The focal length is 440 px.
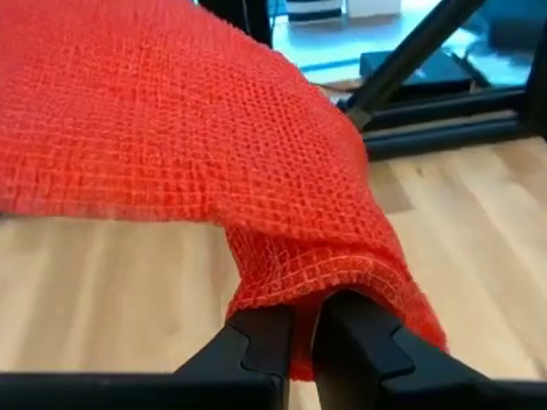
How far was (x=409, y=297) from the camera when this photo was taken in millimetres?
91

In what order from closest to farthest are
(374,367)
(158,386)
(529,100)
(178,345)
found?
(158,386) < (374,367) < (178,345) < (529,100)

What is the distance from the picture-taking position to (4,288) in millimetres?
376

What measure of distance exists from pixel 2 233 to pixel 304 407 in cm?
34.9

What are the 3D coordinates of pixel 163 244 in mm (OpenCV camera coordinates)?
(-102, 37, 400)

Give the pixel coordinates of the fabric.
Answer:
(149, 117)

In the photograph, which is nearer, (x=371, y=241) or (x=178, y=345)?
(x=371, y=241)

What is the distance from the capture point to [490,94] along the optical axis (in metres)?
0.485

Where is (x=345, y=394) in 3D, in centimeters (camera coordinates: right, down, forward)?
(1.1, 3.0, 7.0)

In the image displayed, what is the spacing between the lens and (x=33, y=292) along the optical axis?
37.0cm

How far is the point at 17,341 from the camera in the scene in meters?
0.333

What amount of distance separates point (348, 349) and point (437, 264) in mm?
310

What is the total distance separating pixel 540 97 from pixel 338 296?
45.4cm

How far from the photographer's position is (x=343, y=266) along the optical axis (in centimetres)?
8.5

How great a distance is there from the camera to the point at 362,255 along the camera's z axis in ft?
0.288

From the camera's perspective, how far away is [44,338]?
13.11 inches

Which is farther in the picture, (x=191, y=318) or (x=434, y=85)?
(x=434, y=85)

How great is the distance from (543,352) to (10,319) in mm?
399
